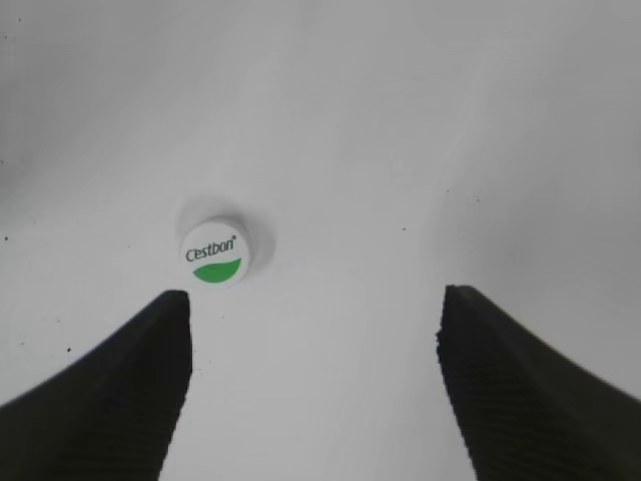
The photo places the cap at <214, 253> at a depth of 221 mm.
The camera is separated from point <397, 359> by 229 mm.
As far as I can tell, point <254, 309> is 226 mm from the camera.
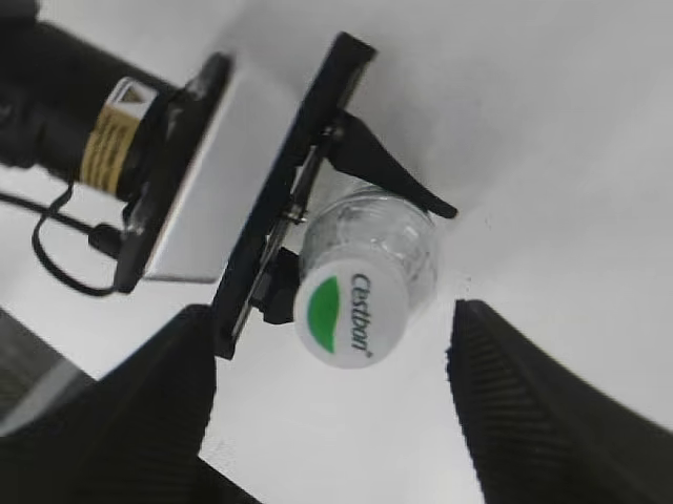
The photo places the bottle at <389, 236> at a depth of 194 mm.
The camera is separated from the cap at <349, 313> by 140 mm.
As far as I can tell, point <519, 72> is 285 mm from the camera.
